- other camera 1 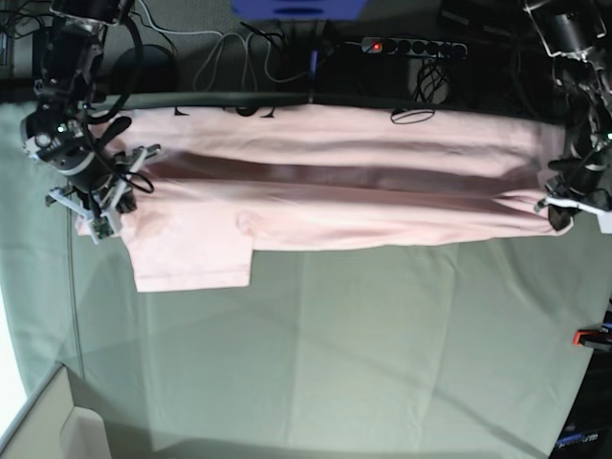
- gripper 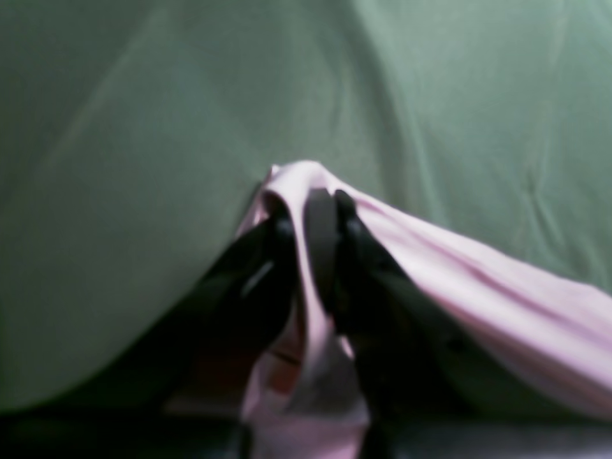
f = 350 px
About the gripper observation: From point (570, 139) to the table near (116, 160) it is 29 cm.
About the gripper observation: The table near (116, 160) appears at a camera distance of 16 cm.
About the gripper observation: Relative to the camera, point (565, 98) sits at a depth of 25 cm.
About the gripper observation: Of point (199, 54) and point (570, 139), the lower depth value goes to point (199, 54).
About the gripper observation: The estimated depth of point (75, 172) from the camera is 15 cm.
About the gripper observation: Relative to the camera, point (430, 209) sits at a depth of 20 cm.
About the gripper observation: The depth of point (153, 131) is 17 cm.
